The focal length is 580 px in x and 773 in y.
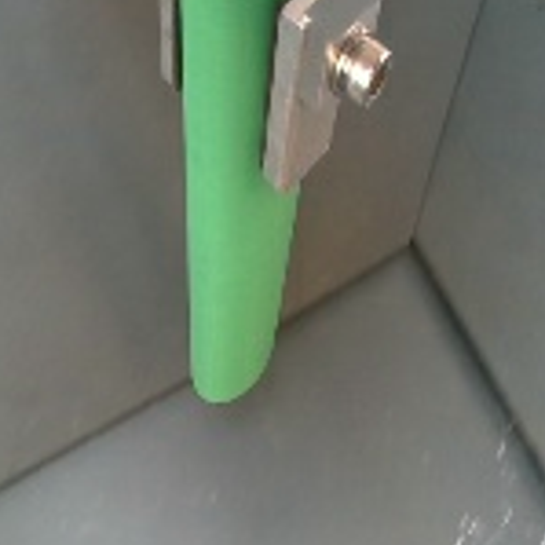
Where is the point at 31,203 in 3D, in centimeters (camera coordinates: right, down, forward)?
(-10.5, -2.2, 23.8)

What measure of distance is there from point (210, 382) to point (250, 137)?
3.97 inches

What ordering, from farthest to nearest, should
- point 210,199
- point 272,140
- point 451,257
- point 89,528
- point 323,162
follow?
1. point 451,257
2. point 323,162
3. point 89,528
4. point 210,199
5. point 272,140

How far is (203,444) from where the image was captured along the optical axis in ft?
0.939

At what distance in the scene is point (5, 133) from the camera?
22.8cm

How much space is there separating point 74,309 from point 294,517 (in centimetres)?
12.6

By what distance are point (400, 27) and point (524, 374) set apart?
141mm

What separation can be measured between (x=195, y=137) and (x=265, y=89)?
0.024 metres

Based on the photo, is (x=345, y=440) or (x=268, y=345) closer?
(x=268, y=345)

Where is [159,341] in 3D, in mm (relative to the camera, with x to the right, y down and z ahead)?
(-55, 25, 277)

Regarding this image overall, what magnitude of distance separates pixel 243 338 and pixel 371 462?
0.119 m

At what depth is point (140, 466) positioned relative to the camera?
10.97 inches

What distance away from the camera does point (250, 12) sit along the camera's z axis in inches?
4.59

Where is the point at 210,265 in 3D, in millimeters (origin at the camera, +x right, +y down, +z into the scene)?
(-19, -2, 175)

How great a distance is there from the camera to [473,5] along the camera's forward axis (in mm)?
309

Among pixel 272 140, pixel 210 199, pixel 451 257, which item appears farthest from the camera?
pixel 451 257

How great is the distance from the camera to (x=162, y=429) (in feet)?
0.938

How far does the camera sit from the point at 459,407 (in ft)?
1.004

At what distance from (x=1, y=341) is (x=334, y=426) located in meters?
0.163

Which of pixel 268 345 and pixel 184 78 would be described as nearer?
pixel 184 78

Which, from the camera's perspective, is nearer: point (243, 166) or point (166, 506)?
point (243, 166)

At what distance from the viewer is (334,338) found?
313 mm

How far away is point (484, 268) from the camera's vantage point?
306mm
